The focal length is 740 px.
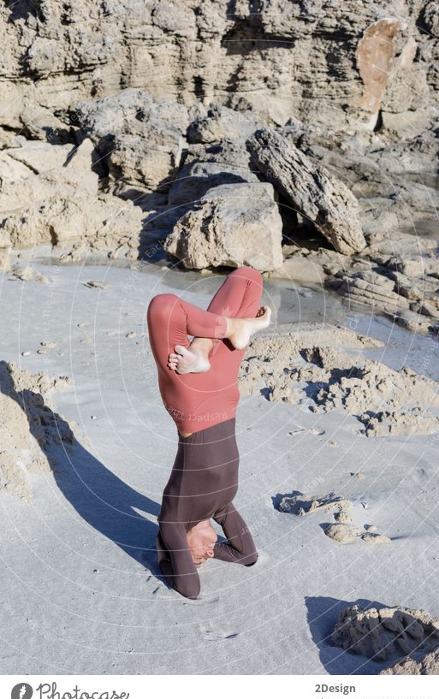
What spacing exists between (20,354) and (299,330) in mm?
2687

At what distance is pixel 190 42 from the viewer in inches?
544

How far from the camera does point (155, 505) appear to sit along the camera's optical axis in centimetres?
433

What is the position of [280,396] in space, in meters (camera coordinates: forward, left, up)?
(5.76, -0.47, -0.37)

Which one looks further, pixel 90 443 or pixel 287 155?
pixel 287 155

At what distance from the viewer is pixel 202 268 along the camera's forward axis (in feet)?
28.8

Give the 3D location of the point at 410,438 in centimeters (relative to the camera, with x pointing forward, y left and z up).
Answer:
(530, -136, -64)

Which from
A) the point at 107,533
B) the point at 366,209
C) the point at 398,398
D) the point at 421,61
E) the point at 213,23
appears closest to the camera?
the point at 107,533

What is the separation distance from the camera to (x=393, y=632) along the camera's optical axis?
10.5ft

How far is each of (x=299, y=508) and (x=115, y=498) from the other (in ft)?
3.53

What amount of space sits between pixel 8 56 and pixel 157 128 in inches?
155

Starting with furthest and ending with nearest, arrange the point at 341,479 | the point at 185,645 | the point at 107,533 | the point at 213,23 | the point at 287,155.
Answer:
1. the point at 213,23
2. the point at 287,155
3. the point at 341,479
4. the point at 107,533
5. the point at 185,645

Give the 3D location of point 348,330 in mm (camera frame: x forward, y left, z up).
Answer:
(7360, -1281, 187)

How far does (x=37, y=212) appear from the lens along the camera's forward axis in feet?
30.3

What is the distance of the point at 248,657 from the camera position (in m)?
3.20

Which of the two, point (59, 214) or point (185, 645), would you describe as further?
point (59, 214)

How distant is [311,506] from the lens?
4302 mm

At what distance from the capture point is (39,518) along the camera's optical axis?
3965 millimetres

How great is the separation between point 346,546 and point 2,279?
17.0 ft

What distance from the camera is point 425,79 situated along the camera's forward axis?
661 inches

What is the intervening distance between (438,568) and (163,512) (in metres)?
1.44

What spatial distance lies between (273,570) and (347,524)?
57cm
